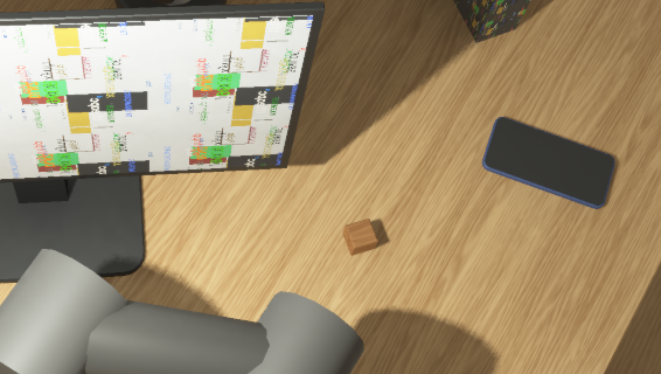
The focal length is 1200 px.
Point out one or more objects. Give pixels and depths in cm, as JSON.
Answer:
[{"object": "monitor", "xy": [44, 117], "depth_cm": 111.9}, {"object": "cube", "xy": [360, 236], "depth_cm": 134.9}, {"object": "phone", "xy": [549, 163], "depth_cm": 143.9}]

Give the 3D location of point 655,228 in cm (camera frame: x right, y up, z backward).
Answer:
(38.5, -4.9, -143.3)

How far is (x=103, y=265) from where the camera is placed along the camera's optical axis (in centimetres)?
131.6

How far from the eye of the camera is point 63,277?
1.025m

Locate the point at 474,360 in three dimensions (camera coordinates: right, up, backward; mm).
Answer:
(161, -194, -1340)

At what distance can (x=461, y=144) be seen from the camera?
1.443 m

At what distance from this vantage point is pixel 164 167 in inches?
49.55

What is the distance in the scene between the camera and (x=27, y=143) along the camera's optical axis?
1.166 meters

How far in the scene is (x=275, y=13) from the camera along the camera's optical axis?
99.2 cm

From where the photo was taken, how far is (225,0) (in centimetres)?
145.9

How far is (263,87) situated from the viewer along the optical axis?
111.2 cm
